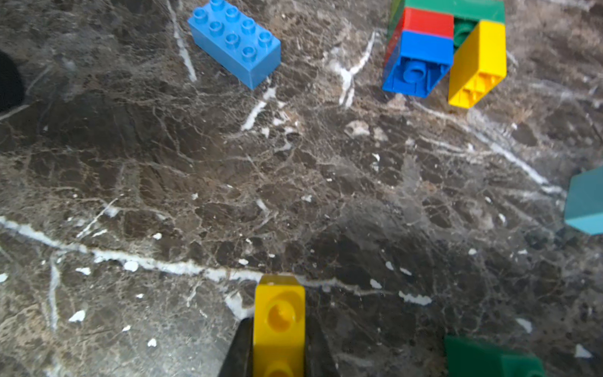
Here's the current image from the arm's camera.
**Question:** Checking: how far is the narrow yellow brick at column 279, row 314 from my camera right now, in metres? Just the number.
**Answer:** 0.078

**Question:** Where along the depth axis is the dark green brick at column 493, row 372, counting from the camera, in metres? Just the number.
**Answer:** 0.116

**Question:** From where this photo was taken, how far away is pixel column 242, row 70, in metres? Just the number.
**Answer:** 0.170

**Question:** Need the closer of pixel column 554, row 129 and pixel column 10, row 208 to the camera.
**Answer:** pixel column 10, row 208

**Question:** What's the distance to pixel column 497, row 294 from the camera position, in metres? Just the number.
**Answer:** 0.157

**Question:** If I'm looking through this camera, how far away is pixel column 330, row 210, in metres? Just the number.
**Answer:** 0.162

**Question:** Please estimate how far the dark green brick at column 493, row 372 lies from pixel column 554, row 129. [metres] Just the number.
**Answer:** 0.162

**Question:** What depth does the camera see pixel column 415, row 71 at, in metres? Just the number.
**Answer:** 0.182

